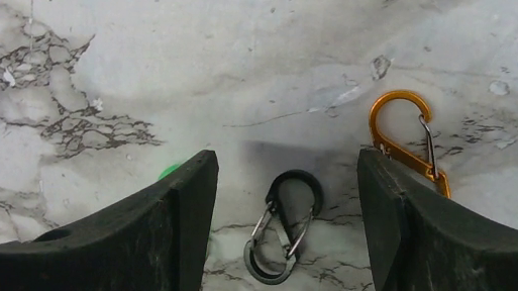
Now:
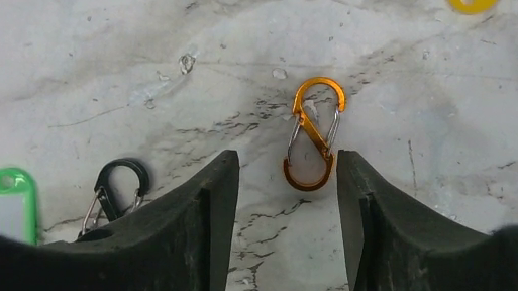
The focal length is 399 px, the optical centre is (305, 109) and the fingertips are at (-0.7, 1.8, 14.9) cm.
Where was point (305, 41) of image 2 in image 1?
out of view
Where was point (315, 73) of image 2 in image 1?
out of view
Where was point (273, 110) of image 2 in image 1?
[484, 134]
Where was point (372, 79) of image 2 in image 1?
out of view
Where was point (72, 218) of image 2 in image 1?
[239, 224]
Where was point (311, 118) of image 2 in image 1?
out of view
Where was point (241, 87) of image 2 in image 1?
[445, 101]
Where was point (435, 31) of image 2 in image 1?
out of view
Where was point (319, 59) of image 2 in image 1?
out of view
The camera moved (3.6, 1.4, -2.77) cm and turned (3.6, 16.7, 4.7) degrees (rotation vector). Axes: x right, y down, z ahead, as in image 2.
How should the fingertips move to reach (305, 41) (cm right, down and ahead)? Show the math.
Match in image 1: out of view, so can't triangulate
Depth ~ 17.7 cm
Right of the camera = (x - centre x) * depth / focal length = (305 - 305) * 17.7 / 399 = 0.0 cm
Down from the camera = (y - centre y) * depth / focal length = (41 - 109) * 17.7 / 399 = -3.0 cm
From the fingertips = (right, down, depth) - fingertips = (0.0, -3.0, 17.7) - (-0.7, 1.8, 14.9) = (0.7, -4.8, 2.8) cm
Between the fingers? no
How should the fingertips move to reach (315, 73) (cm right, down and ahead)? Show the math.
Match in image 1: out of view, so can't triangulate
Depth ~ 17.9 cm
Right of the camera = (x - centre x) * depth / focal length = (315 - 305) * 17.9 / 399 = 0.4 cm
Down from the camera = (y - centre y) * depth / focal length = (73 - 109) * 17.9 / 399 = -1.6 cm
From the fingertips = (right, down, depth) - fingertips = (0.4, -1.6, 17.9) - (-0.7, 1.8, 14.9) = (1.1, -3.4, 3.0) cm
Between the fingers? no
